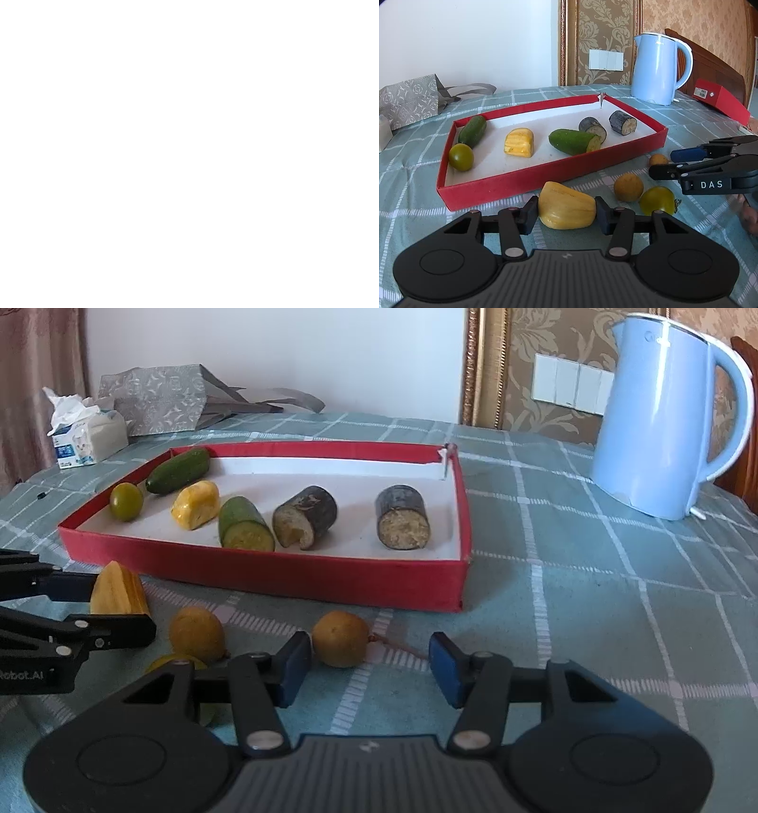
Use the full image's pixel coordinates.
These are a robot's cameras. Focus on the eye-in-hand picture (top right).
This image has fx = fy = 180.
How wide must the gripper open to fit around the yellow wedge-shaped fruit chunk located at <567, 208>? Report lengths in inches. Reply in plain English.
The yellow wedge-shaped fruit chunk located at <567, 208> measures 1.9 in across.
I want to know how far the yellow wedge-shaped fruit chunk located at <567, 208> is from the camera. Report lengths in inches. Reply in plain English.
From where the picture was taken, the yellow wedge-shaped fruit chunk located at <567, 208> is about 5.2 in away.
